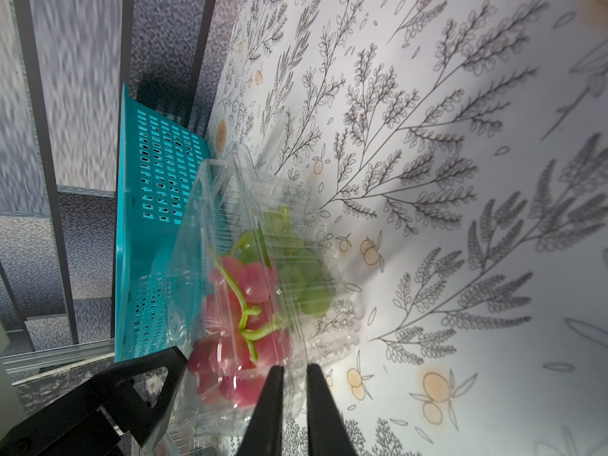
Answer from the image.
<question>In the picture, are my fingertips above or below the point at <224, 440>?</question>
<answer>The fingertips appear above the point at <224, 440> in the picture.</answer>
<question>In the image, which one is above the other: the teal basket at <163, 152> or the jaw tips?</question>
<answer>In the image, the teal basket at <163, 152> is above the jaw tips.</answer>
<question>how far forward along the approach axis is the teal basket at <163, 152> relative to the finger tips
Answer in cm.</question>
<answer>Estimated 23.0 cm.</answer>
